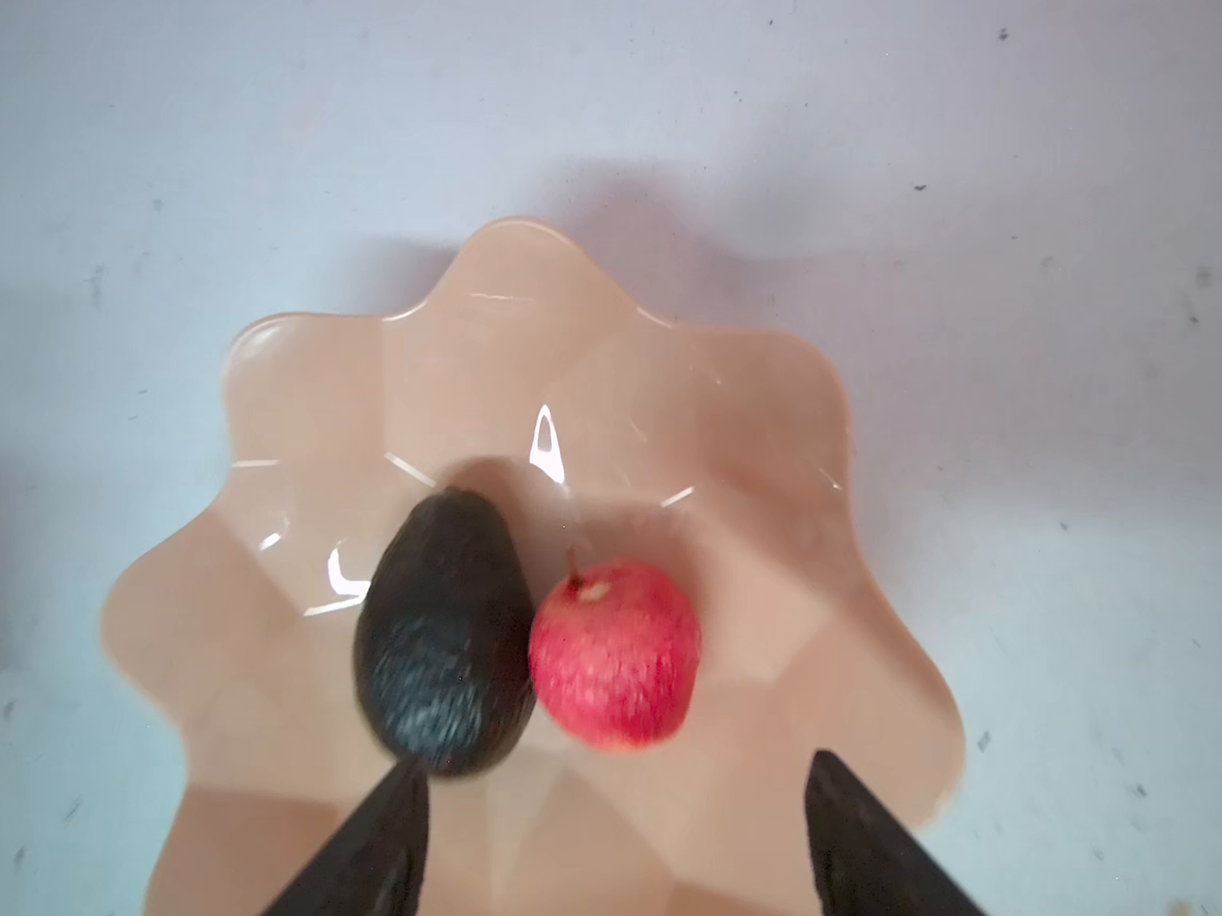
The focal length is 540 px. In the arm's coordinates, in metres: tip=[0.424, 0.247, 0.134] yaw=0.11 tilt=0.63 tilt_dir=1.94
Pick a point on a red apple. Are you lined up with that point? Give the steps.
Red apple: at (615, 655)
Where the gripper would land if lowered straight down: (655, 691)
Offset right in the picture: about -0.011 m
Offset up in the picture: about 0.010 m
Picture right, in the arm's axes = (cos(yaw), sin(yaw)) = (cos(0.11), sin(0.11)) = (0.994, 0.110)
Picture up, in the arm's axes = (-sin(yaw), cos(yaw)) = (-0.110, 0.994)
Move = offset right * picture right + offset up * picture up = -0.011 * (0.994, 0.110) + 0.010 * (-0.110, 0.994) = (-0.012, 0.009) m
Goal = tip + move = (0.424, 0.247) + (-0.012, 0.009) = (0.412, 0.256) m
Distance to move = sqrt((-0.012)^2 + 0.009^2) = 0.015 m
Lined up (within 0.02 m)? 0.015 < 0.02, so yes
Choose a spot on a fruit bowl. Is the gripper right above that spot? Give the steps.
Fruit bowl: at (827, 397)
Where the gripper would land if lowered straight down: (655, 691)
Offset right in the picture: about 0.050 m
Offset up in the picture: about 0.076 m
Picture right, in the arm's axes = (cos(yaw), sin(yaw)) = (cos(0.11), sin(0.11)) = (0.994, 0.110)
Picture up, in the arm's axes = (-sin(yaw), cos(yaw)) = (-0.110, 0.994)
Move = offset right * picture right + offset up * picture up = 0.050 * (0.994, 0.110) + 0.076 * (-0.110, 0.994) = (0.041, 0.081) m
Goal = tip + move = (0.424, 0.247) + (0.041, 0.081) = (0.465, 0.328) m
Distance to move = sqrt(0.041^2 + 0.081^2) = 0.091 m
Lined up (within 0.02 m)? 0.091 >= 0.02, so no
